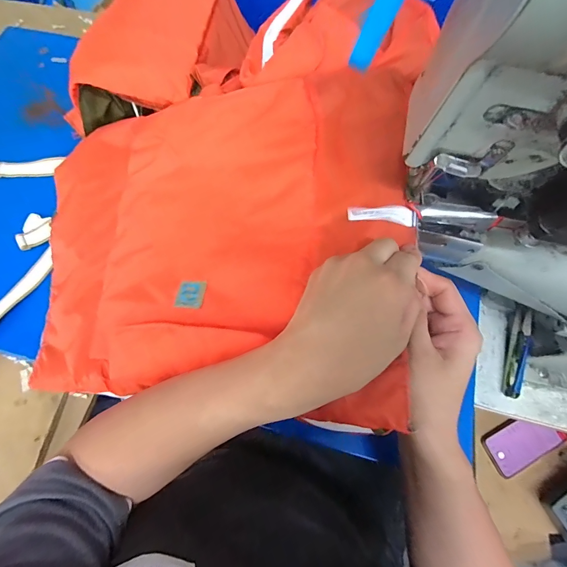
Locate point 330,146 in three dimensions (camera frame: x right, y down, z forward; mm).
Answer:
(50, -151, 339)

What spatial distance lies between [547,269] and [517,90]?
8.47 inches

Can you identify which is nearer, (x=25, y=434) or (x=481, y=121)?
(x=481, y=121)

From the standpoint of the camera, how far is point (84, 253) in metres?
0.40

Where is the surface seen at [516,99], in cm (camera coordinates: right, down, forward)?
(11.8, -9.4, 15.9)

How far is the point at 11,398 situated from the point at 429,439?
507mm

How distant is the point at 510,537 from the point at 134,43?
1015 mm

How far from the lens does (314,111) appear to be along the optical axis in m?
0.35

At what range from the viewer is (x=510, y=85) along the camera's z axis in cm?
15.2

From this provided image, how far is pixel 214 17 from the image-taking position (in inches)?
18.97

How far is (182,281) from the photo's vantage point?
38.3cm

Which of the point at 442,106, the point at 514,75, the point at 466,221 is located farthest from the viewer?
the point at 466,221

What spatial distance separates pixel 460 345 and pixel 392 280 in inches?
4.10

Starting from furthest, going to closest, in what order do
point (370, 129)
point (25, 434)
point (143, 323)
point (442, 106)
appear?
point (25, 434) → point (143, 323) → point (370, 129) → point (442, 106)

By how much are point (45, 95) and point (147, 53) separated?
27.7cm

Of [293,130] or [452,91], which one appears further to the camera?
[293,130]

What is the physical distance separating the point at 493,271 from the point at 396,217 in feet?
0.41

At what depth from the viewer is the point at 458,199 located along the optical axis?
292 millimetres

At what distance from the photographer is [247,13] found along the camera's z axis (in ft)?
3.58

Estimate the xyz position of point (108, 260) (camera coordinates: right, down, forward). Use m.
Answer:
(-0.228, -0.031, 0.399)

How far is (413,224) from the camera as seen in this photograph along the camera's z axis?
0.906 feet

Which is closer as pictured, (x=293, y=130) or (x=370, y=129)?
(x=370, y=129)

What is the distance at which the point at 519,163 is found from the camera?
19.6 cm
